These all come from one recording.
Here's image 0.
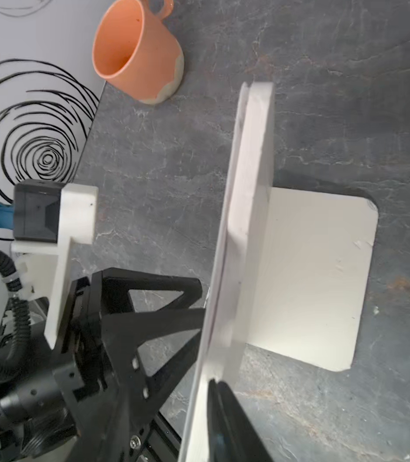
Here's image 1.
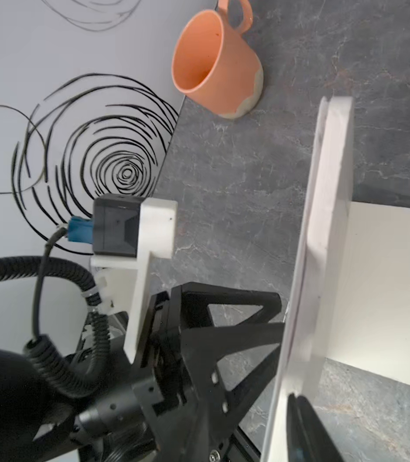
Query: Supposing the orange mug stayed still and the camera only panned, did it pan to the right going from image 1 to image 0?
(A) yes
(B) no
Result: (A) yes
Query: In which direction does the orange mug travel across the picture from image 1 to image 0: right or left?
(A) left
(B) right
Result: (A) left
